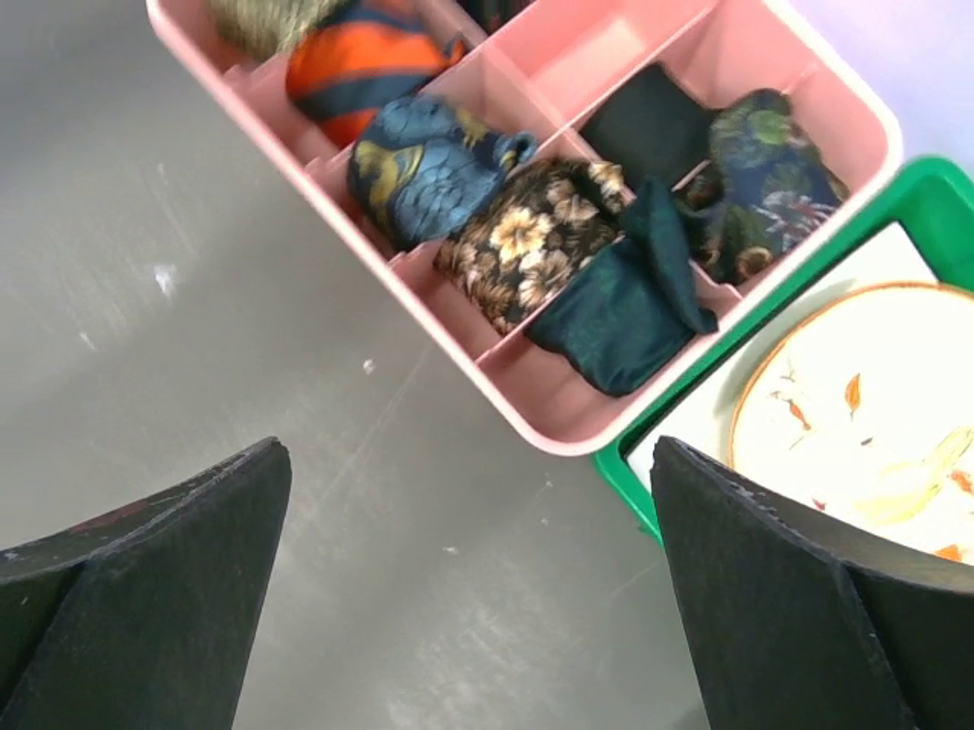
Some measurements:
(1) Estimate how far the fabric at (428, 166) sits to the left or right of the gripper tips. A rough figure will do. Tell me briefly.
Solution: 22 mm to the left, more or less.
(2) What is the depth gap between the gripper fingertips and the fabric at (428, 166), along the approach direction only? A rough figure will do. Tell me briefly.
Solution: That'd be 166 mm.
